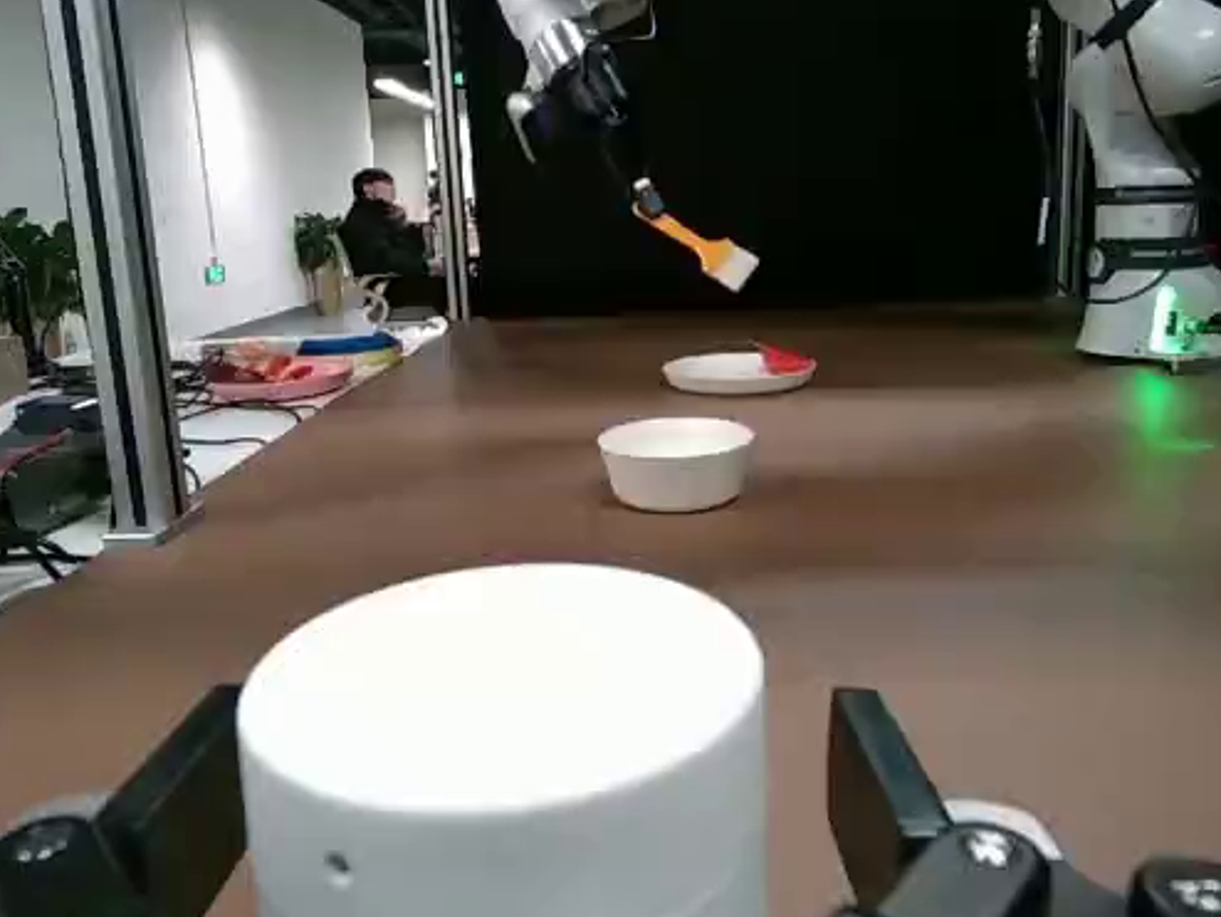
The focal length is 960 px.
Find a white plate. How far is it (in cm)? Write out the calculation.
Location: (735, 374)
Edge pixels: (663, 373), (814, 373)
Size in pixels = 814 − 663 = 151 px
Physical size ≈ 17.7 cm
Depth = focal length × physical size / size in pixels = 960 × 17.7 / 151 = 112.5 cm
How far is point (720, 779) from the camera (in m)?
0.109
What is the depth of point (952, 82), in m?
1.760
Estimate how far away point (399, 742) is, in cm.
10.9
